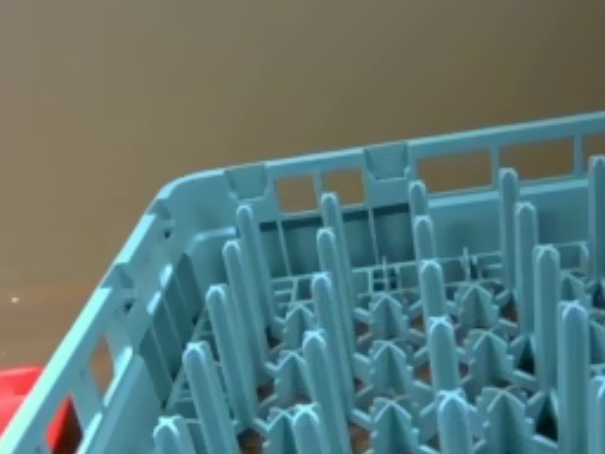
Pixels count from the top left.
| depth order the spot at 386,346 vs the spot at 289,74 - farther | The spot at 289,74 |
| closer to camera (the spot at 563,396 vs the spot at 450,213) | The spot at 563,396 |
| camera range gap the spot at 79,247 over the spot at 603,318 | 19.5cm |
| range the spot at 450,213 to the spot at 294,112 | 16.5cm |
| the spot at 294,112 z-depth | 59.5cm |
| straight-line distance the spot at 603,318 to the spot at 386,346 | 13.2cm |
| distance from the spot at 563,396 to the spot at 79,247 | 42.7cm |
